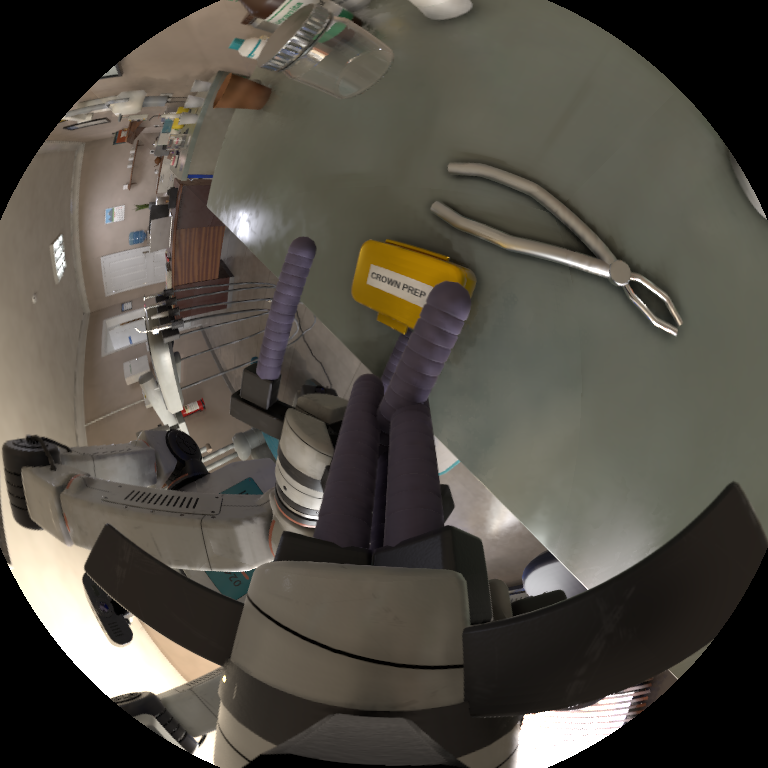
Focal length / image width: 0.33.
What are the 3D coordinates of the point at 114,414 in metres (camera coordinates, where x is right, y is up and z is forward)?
(-3.741, -0.423, 2.021)

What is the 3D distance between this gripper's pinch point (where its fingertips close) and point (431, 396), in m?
0.059

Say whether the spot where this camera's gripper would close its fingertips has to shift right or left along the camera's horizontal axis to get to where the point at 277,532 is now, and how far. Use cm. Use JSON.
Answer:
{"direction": "left", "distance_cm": 9.9}

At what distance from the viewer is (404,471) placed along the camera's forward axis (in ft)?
0.234

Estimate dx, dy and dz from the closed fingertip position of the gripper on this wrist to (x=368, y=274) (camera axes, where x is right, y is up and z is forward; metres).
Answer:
(-0.015, 0.072, 0.012)

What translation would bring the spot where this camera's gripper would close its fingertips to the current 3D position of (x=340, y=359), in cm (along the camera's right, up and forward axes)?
(-28.2, 15.8, 144.5)

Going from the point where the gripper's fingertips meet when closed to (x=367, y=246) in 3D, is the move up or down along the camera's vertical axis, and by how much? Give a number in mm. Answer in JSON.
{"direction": "up", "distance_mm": 90}

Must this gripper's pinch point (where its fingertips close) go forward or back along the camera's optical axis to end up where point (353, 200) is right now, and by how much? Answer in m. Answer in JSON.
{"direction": "forward", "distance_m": 0.031}

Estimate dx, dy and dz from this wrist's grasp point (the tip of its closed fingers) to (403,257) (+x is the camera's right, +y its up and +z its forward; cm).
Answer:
(0.7, 7.5, -0.7)

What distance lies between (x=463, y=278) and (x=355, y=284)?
0.247ft

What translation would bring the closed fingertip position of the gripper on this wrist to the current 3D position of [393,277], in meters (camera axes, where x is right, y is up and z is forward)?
(0.001, 0.065, 0.001)

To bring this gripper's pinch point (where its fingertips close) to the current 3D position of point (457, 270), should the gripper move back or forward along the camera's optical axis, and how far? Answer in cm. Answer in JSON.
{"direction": "back", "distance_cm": 2.3}

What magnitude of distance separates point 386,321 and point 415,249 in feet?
0.166

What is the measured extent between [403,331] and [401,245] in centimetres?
5.5

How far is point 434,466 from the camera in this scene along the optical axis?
0.075m

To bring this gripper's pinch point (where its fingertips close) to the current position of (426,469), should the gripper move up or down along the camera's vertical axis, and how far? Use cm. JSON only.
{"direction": "down", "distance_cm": 2.4}

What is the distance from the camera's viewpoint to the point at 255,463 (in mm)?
482

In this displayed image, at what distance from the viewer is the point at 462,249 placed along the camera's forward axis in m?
0.138

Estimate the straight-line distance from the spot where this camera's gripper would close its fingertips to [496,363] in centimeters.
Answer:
7.0

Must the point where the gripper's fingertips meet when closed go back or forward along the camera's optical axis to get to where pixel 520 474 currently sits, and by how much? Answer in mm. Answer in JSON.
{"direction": "forward", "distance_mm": 19}
